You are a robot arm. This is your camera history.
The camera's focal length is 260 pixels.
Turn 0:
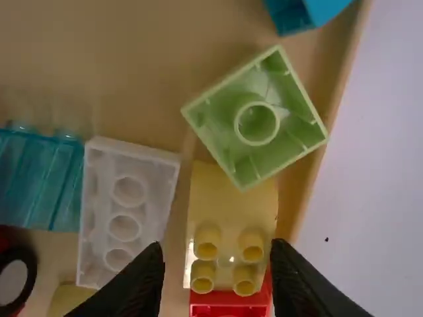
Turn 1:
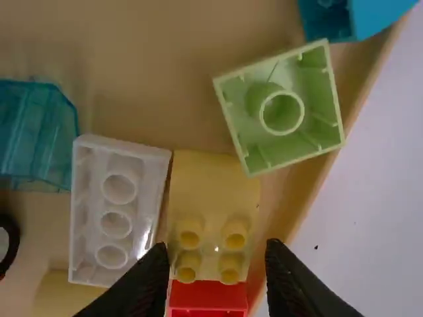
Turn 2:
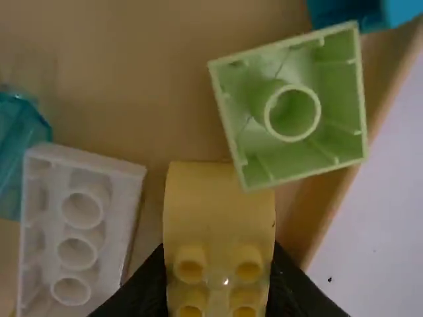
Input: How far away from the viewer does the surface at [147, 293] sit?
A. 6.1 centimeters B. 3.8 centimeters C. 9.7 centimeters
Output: A
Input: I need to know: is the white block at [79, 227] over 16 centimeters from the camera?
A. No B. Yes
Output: A
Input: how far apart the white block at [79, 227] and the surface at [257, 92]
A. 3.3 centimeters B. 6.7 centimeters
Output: B
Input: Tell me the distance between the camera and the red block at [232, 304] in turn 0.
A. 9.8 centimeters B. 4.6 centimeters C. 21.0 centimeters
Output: A
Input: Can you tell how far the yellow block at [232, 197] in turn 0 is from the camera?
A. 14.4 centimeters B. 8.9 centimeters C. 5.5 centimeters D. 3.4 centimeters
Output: B
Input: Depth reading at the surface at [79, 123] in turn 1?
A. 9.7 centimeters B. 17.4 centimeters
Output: A
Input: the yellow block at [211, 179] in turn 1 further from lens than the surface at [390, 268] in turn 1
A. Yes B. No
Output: B
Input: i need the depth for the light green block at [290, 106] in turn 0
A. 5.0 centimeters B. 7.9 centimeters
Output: B
